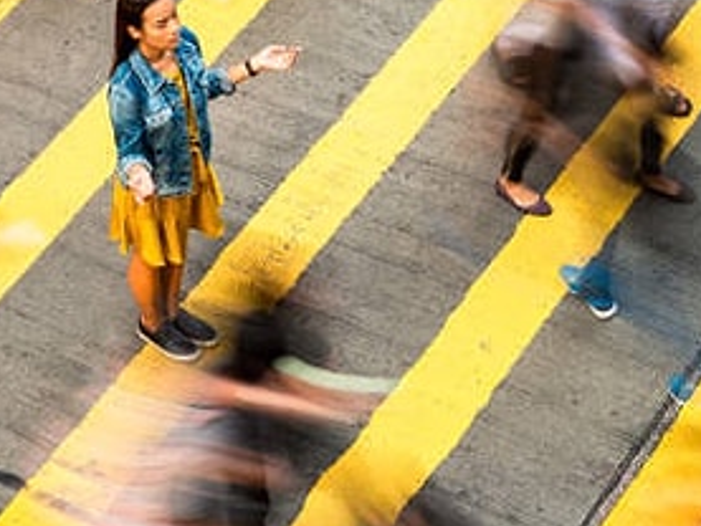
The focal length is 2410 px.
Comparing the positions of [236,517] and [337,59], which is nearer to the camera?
[236,517]

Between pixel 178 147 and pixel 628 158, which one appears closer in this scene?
pixel 178 147

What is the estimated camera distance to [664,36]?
1064 cm

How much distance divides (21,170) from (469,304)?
7.08ft

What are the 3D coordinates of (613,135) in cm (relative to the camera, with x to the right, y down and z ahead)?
(121, -58, 1097)

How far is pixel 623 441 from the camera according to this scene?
32.6ft

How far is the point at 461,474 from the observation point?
9.80m

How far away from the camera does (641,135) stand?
10765 millimetres

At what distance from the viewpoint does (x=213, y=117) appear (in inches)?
438

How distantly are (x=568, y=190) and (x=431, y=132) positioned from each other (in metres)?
0.71

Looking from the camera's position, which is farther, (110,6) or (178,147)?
(110,6)

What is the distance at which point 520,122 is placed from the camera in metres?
10.5

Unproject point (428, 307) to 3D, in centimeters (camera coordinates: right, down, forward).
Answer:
(34, 19, 1039)

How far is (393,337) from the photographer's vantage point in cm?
1028

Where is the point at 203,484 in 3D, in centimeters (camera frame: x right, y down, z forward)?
(-54, 82, 896)

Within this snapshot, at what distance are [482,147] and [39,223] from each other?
2.02 meters

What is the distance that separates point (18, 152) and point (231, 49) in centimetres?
114

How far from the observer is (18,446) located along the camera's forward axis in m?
9.99

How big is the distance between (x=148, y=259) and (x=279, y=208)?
127 centimetres

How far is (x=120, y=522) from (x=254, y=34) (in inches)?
109

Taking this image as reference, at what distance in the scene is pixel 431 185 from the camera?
35.5ft
